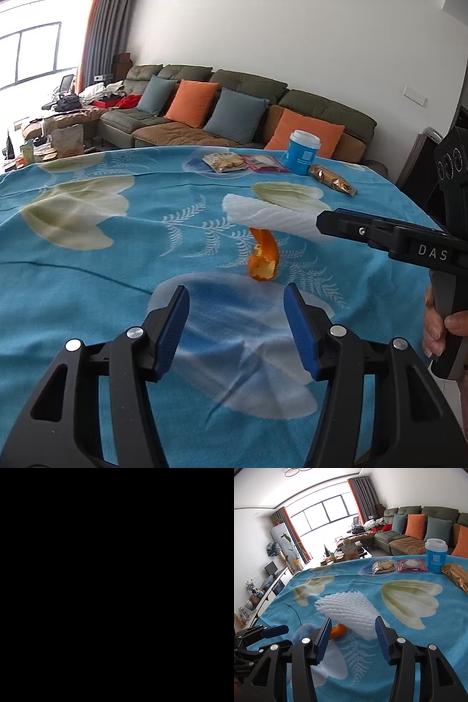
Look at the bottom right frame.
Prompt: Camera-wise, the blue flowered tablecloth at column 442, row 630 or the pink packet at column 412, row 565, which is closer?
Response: the blue flowered tablecloth

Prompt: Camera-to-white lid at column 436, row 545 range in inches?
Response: about 7.1 inches

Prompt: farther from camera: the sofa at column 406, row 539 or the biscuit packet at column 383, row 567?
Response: the sofa

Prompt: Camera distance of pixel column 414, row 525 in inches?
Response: about 50.3 inches

